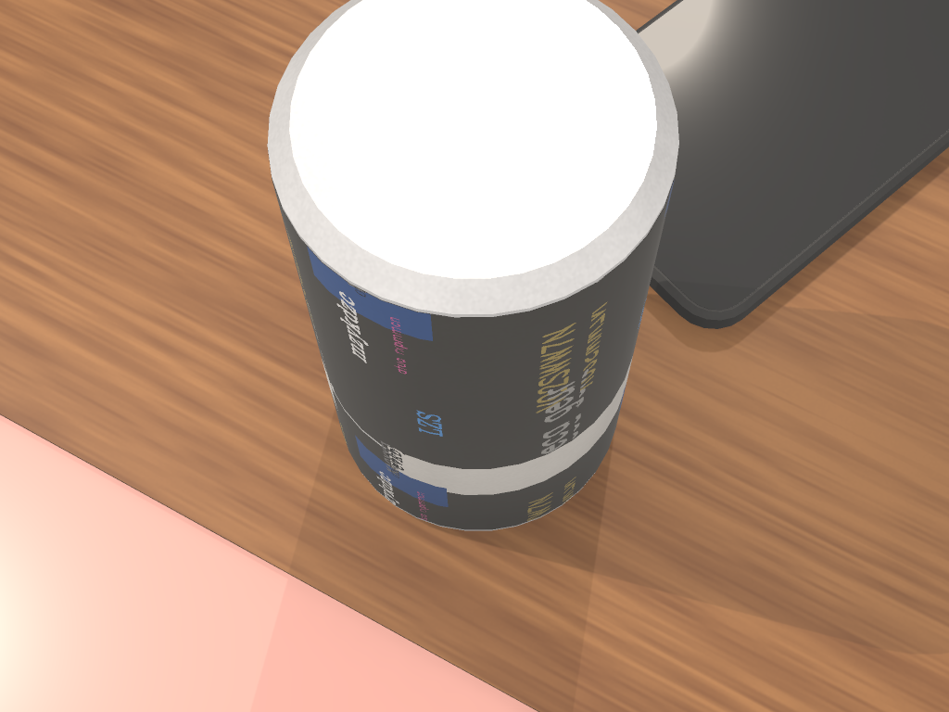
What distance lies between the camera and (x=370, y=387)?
0.822 feet

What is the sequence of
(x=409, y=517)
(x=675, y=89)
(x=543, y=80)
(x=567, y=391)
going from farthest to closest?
(x=675, y=89)
(x=409, y=517)
(x=567, y=391)
(x=543, y=80)

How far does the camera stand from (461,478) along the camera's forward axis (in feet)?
0.92

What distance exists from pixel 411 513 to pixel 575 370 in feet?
0.28

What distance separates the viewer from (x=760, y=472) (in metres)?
0.32

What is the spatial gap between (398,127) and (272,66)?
16.3 centimetres

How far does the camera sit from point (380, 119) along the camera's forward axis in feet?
0.71

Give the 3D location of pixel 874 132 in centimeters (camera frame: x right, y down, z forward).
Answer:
(10.1, -5.7, 34.9)

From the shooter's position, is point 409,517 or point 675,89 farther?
point 675,89

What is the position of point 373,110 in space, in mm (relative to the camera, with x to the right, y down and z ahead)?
(-16, -39, 219)

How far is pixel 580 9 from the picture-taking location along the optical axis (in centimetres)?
22.6

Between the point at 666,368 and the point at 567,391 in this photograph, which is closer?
the point at 567,391

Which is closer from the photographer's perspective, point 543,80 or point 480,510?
point 543,80

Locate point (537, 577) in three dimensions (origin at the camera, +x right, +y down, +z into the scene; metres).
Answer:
(0.014, 0.050, 0.313)

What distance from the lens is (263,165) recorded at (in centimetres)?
35.7

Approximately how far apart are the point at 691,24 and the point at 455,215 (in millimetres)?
177

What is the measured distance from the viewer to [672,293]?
0.33m

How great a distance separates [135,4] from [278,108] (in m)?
0.18

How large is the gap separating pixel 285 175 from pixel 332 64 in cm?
2.1

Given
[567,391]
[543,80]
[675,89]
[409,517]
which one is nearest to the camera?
[543,80]

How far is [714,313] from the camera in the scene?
0.33 metres

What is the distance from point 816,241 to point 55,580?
0.20m

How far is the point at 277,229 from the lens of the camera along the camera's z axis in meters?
0.35
